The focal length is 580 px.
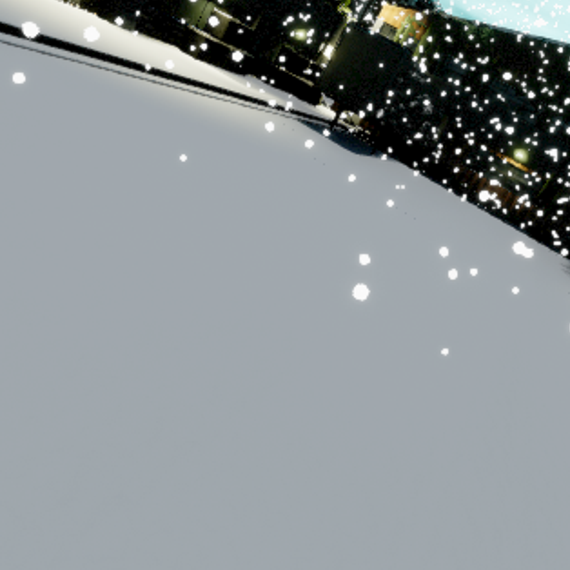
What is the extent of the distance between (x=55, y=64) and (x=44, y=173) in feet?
18.6

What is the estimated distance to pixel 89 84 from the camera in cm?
1046

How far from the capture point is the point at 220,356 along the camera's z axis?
4579 millimetres

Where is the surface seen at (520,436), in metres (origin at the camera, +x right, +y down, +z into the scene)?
(2.37, 1.48, 5.89)

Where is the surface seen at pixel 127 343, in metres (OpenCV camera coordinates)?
(-1.05, 0.36, 4.16)

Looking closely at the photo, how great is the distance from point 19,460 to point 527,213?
34.3 m

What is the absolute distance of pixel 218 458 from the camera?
3.63 m

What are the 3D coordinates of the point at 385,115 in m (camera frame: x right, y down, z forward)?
(3.99, -6.73, 21.83)

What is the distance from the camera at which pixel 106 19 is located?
1809 centimetres

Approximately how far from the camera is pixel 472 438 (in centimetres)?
536

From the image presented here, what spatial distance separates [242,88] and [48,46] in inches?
377

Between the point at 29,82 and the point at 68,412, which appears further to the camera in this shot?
the point at 29,82

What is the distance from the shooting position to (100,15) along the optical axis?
1768 centimetres

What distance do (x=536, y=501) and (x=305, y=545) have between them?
2.54 m

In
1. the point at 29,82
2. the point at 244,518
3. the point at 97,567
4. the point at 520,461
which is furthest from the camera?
the point at 29,82

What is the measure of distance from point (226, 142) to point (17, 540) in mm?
9889

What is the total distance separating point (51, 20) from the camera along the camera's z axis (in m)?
12.9

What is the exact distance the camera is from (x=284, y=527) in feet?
11.2

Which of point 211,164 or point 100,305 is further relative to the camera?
point 211,164

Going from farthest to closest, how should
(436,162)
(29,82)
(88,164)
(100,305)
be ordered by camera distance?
(436,162) → (29,82) → (88,164) → (100,305)

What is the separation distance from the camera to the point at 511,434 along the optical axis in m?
5.82

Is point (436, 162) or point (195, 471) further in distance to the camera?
point (436, 162)

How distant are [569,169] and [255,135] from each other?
24.5 m
